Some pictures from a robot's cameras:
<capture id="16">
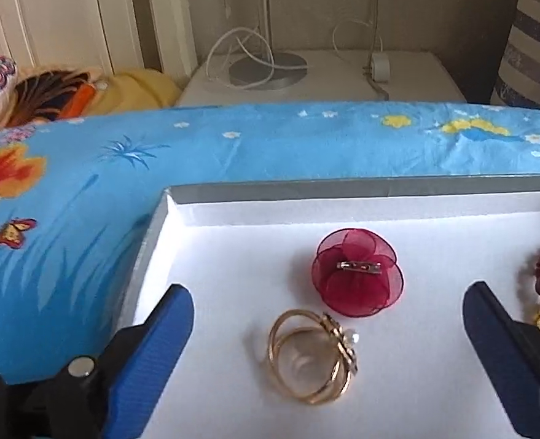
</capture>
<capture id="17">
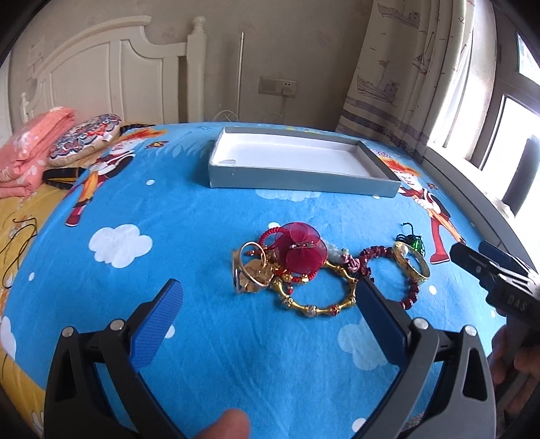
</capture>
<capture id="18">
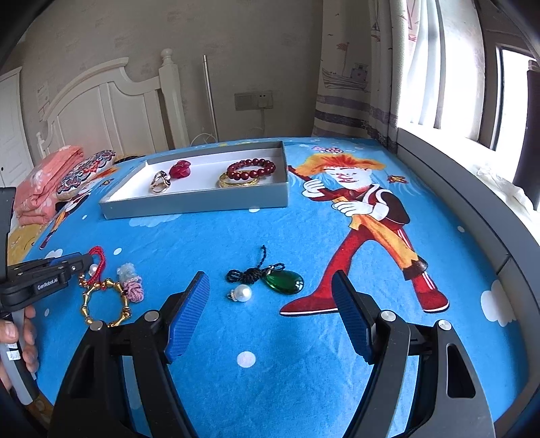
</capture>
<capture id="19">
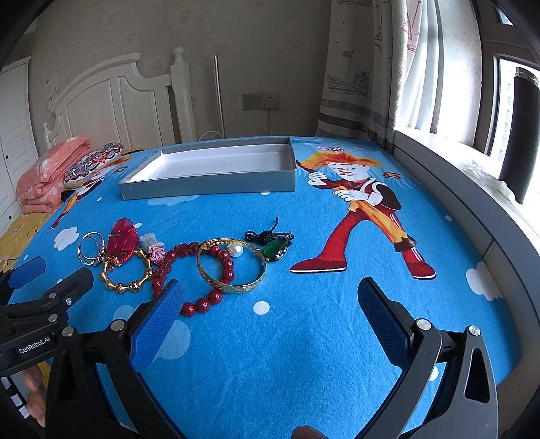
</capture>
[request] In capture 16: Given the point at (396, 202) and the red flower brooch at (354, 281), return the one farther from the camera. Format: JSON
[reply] {"result": "point at (396, 202)"}
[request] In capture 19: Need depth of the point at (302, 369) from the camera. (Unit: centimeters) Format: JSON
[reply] {"result_cm": 11.2}
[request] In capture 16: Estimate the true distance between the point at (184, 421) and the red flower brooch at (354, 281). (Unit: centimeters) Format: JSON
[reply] {"result_cm": 10.2}
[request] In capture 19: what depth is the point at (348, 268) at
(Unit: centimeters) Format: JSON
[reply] {"result_cm": 17.8}
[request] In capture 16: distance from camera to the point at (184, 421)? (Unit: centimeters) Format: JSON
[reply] {"result_cm": 15.0}
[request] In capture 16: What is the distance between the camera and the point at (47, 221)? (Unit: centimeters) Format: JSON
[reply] {"result_cm": 24.2}
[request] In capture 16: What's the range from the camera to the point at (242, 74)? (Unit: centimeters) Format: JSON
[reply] {"result_cm": 67.6}
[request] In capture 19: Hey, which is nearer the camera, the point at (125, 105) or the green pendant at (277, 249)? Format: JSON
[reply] {"result": "green pendant at (277, 249)"}
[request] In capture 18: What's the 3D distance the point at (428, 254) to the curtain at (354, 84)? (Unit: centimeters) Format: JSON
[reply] {"result_cm": 58.8}
